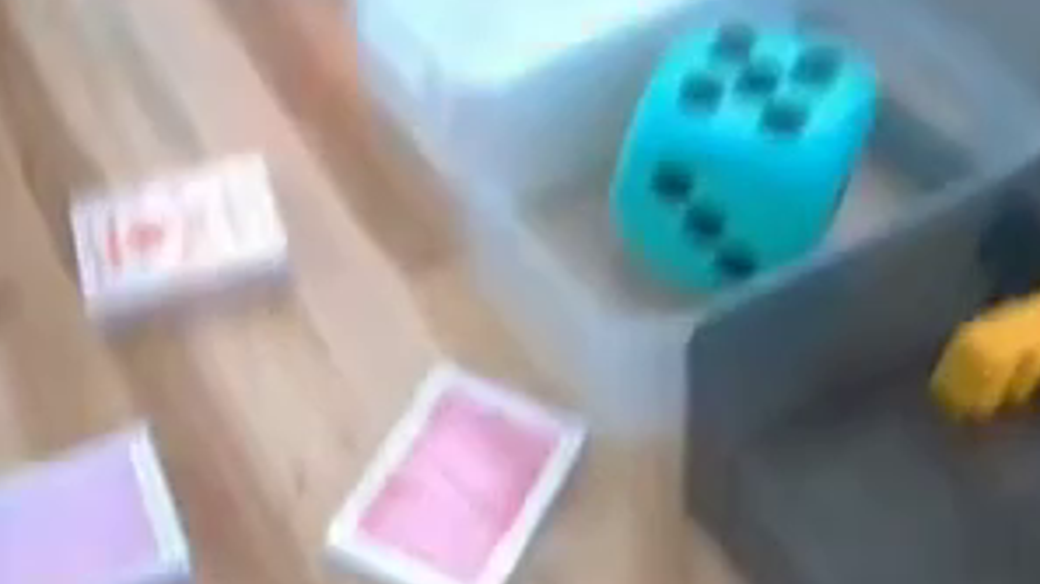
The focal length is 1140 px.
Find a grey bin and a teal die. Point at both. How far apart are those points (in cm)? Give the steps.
Grey bin: at (919, 519), depth ≈ 42.1 cm
Teal die: at (744, 141), depth ≈ 41.3 cm
Difference across the image ≈ 15.4 cm
Depth difference = 42.1 − 41.3 = 0.8 cm
Total distance = √(difference across the image² + depth difference²) = √(15.4² + 0.8²) = 15.4 cm
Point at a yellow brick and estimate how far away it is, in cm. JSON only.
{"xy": [1031, 344], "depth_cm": 41.6}
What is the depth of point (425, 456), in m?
0.435
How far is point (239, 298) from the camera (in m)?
0.511
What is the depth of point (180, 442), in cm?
47.1
